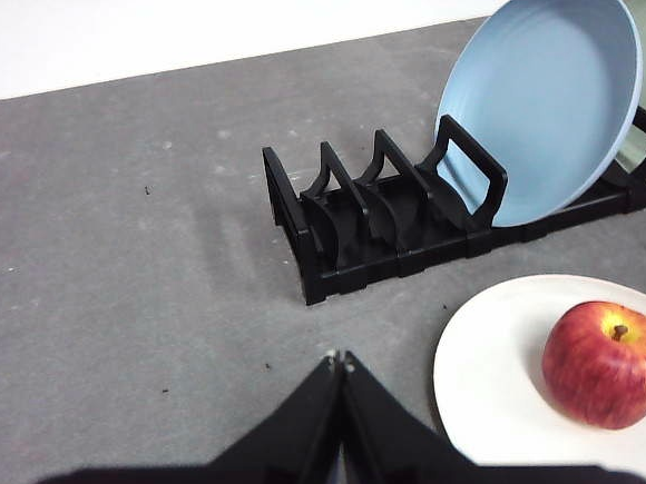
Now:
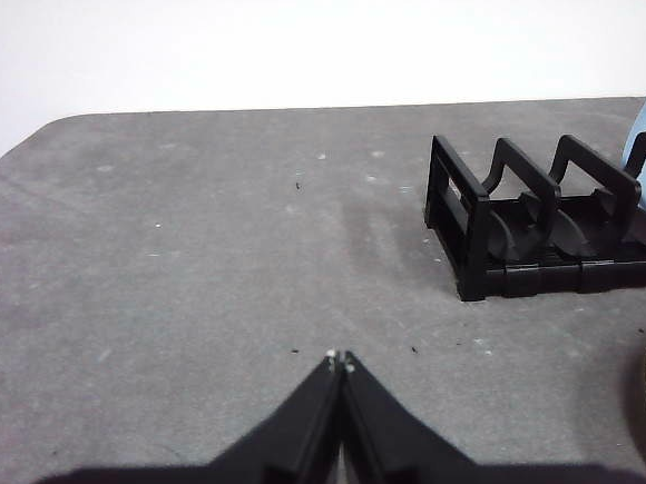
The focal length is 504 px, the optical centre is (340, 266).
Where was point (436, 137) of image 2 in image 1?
[264, 150]
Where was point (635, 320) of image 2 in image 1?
[441, 298]
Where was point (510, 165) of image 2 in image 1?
[332, 169]
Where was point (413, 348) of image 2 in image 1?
[267, 365]
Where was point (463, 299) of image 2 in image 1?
[308, 304]
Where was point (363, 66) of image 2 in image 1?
[195, 23]
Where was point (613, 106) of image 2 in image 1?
[445, 36]
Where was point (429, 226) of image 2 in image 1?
[277, 223]
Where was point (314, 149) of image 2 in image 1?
[159, 136]
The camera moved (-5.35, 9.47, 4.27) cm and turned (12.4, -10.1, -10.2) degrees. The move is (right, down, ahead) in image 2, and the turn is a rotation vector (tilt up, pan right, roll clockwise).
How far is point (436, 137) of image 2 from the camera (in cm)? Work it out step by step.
In image 1: (264, 150)
Lens distortion: small
With the camera's turn undone = (264, 150) rotated by (-12.4, 10.1, 10.2) degrees = (366, 258)
Shift in y = 258 - 137 = 121 px
Pixels from centre = 258 - 266 = -8 px
Depth = (focal length * move down - pixels from centre * move ahead) / shift = (504 * 9.47 - (-8) * 4.27) / 121 = (4772.88 - (-34.16)) / 121 = 4807.04 / 121 = 39.7 cm
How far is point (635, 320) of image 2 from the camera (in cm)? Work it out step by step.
In image 1: (441, 298)
Lens distortion: small
With the camera's turn undone = (441, 298) rotated by (-12.4, 10.1, 10.2) degrees = (526, 443)
Shift in y = 443 - 320 = 123 px
Pixels from centre = 443 - 266 = 177 px
Depth = (focal length * move down - pixels from centre * move ahead) / shift = (504 * 9.47 - 177 * 4.27) / 123 = (4772.88 - 755.79) / 123 = 4017.09 / 123 = 32.7 cm
